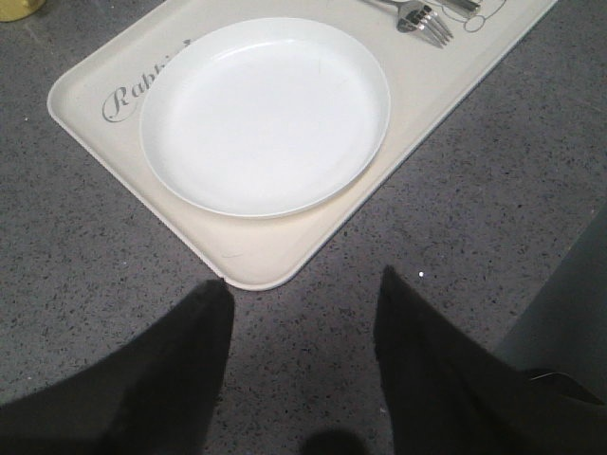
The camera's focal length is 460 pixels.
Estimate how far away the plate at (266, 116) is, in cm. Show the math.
Real size: about 18.4 cm
Edge pixels: (140, 117), (388, 117)
Size in pixels = 388 - 140 = 248 px
Depth = focal length * real size / size in pixels = 460 * 18.4 / 248 = 34.1 cm
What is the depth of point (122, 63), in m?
0.403
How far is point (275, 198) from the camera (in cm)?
32.2
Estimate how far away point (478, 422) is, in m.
0.069
